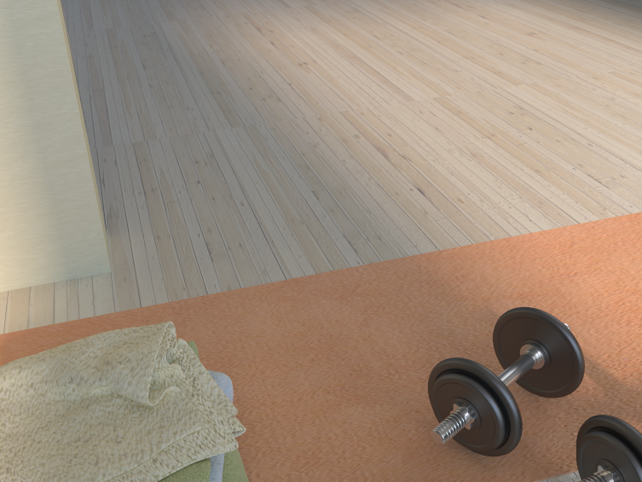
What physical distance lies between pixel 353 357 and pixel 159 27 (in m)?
3.02

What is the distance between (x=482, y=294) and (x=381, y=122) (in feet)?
3.63

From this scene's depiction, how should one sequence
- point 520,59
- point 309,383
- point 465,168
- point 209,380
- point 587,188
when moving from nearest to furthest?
point 209,380
point 309,383
point 587,188
point 465,168
point 520,59

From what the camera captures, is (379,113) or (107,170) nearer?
(107,170)

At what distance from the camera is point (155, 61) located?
3445 mm

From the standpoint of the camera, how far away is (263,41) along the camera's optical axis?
3679mm

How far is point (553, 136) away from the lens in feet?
8.09

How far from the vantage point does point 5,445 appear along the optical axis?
1096 millimetres

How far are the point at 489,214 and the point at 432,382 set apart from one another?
847 mm

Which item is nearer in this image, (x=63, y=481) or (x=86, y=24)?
(x=63, y=481)

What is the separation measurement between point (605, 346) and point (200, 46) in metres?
2.68

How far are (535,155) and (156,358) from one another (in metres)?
1.54

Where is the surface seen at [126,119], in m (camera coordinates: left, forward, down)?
(0.72, 2.78, -0.45)

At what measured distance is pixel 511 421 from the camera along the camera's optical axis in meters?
1.17

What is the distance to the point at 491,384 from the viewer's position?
1.17 m

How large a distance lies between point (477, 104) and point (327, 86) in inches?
24.0

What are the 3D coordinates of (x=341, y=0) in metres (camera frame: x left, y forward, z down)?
(-0.12, 4.41, -1.40)

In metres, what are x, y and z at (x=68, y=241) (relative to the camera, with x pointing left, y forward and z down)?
(0.59, 1.76, 0.00)

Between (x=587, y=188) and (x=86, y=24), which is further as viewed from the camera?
(x=86, y=24)

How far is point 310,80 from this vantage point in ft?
10.2

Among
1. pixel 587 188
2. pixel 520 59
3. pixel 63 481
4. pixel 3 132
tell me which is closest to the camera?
pixel 63 481

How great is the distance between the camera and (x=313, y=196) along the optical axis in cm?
215

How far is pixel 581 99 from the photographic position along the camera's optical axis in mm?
2764
